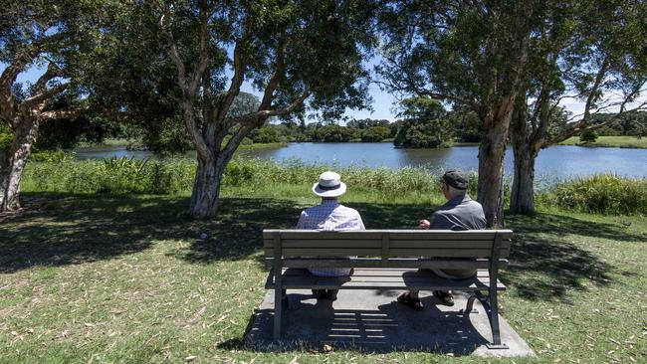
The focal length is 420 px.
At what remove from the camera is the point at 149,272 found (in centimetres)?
568

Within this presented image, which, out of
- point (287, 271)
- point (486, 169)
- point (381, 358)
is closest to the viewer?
point (381, 358)

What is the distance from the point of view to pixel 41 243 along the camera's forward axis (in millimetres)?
7188

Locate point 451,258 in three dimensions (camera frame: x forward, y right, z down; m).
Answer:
(3.60, 1.08, 0.65)

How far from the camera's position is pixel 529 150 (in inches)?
498

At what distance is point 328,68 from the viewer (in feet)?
28.0

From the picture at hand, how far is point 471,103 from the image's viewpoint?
8.71 metres

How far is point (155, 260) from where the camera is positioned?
6.25 meters

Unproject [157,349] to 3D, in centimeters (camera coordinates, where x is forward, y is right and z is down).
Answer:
(352, -138, 139)

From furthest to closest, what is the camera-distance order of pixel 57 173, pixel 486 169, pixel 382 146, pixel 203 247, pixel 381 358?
pixel 382 146
pixel 57 173
pixel 486 169
pixel 203 247
pixel 381 358

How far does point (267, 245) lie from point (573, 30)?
23.1 ft

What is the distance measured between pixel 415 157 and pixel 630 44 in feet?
107

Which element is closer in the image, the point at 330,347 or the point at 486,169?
the point at 330,347

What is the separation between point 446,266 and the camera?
11.5 feet

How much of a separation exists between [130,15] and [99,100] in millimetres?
3843

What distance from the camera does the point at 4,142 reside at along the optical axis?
51.4 feet

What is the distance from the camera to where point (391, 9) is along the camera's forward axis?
30.0 ft

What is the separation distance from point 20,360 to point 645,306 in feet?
20.3

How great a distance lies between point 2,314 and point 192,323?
1981 mm

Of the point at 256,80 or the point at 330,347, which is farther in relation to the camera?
the point at 256,80

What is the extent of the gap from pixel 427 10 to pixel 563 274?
6.01 m

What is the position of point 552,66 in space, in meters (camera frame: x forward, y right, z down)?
(7.77, 4.20, -2.12)
